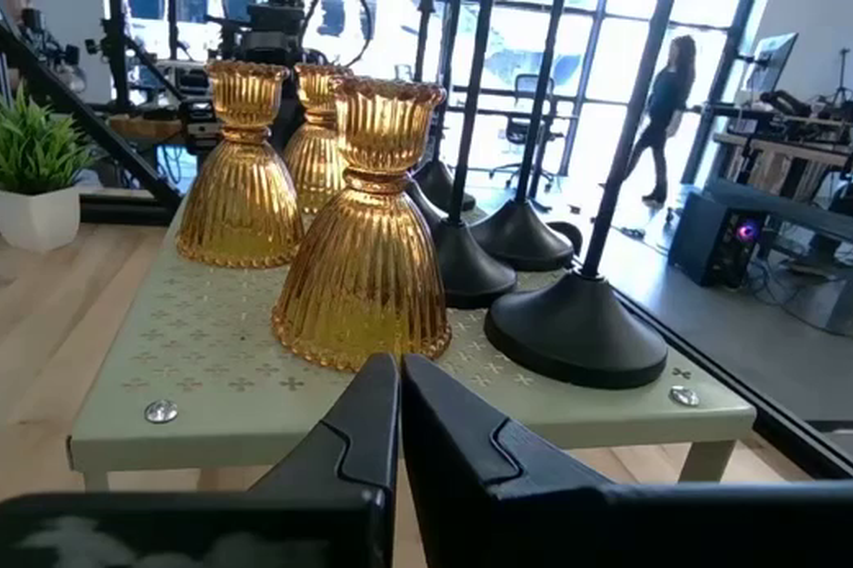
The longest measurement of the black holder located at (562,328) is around 2.7 inches.
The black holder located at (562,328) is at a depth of 7.6 inches.
